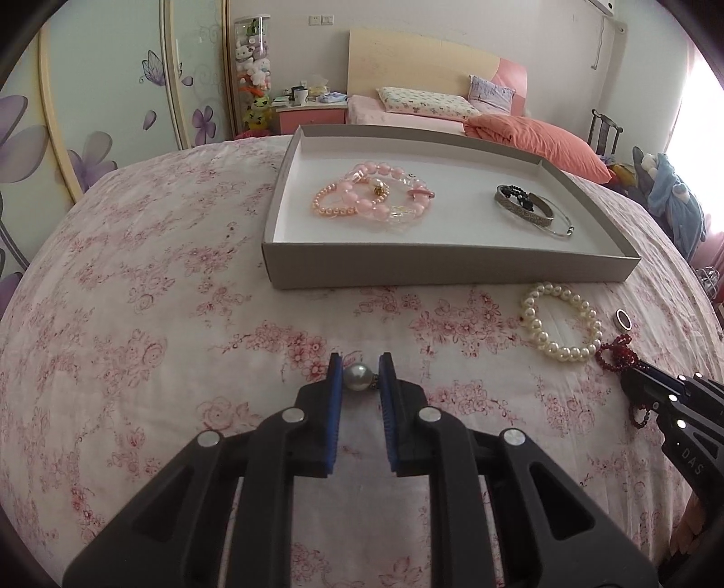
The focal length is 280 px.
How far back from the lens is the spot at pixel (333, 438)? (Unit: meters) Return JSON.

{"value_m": 0.073}

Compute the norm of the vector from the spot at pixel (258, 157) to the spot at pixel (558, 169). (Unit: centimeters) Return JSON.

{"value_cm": 37.4}

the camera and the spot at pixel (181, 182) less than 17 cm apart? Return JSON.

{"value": false}

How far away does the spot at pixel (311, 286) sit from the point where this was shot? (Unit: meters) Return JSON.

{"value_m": 0.153}

